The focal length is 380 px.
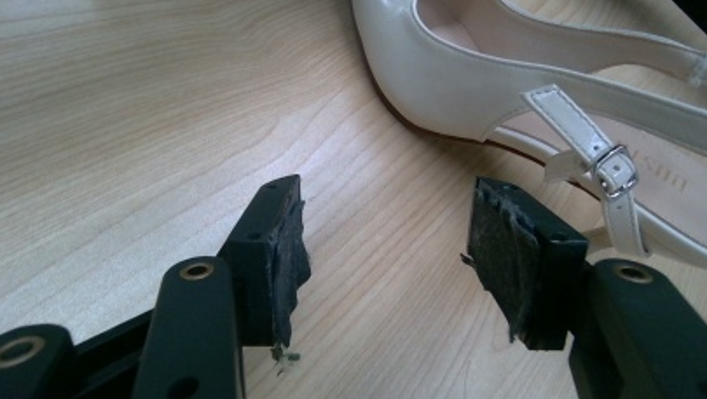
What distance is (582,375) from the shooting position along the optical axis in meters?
0.071

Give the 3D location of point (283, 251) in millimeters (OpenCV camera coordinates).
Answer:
(-15, 11, 83)

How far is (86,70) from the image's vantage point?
0.455 ft

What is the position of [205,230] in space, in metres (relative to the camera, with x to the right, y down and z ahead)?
(-0.052, 0.011, 0.132)

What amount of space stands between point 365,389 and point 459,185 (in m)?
0.103

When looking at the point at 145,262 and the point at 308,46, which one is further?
the point at 308,46

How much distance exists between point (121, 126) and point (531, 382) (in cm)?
18.9

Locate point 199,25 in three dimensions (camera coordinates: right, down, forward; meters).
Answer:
(-0.068, -0.077, 0.166)

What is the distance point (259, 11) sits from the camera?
0.183 metres

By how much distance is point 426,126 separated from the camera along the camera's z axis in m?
0.175

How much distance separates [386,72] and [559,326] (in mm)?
133

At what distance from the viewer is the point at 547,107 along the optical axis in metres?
0.115

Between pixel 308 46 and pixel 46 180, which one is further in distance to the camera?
pixel 308 46

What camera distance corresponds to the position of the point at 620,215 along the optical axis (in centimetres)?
12.8

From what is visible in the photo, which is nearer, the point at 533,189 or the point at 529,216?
the point at 529,216

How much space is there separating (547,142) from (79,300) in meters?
0.168

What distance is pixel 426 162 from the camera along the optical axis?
0.603ft

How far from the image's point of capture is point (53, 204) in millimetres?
117

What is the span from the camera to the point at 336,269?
14.4 cm

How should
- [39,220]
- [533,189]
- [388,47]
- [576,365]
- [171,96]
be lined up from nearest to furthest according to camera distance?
[576,365] → [39,220] → [171,96] → [388,47] → [533,189]

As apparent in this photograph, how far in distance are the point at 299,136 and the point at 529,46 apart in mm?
123

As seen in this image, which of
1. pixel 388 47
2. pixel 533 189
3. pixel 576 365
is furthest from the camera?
pixel 533 189
